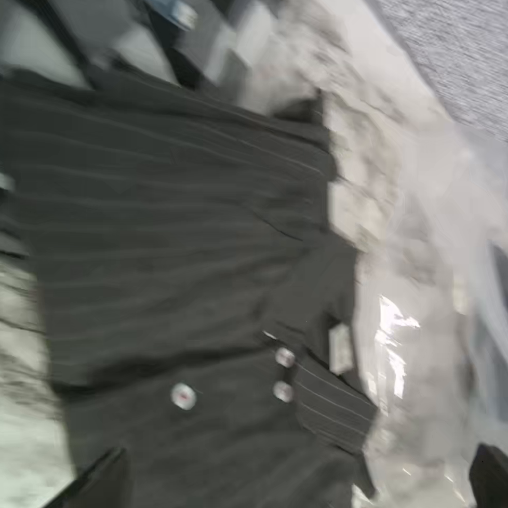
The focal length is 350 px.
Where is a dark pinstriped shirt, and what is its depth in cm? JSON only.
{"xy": [194, 267], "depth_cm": 23.2}
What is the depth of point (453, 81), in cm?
46.0
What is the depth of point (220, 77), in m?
0.247
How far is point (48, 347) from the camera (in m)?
0.184
